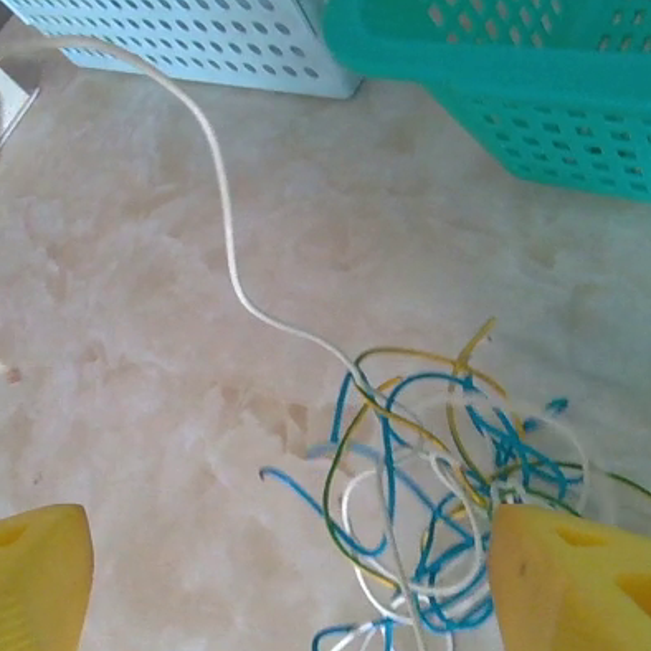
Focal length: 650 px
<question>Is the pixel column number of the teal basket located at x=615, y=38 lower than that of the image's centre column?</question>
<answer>No.</answer>
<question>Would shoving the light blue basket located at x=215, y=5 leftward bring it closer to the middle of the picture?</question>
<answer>No.</answer>
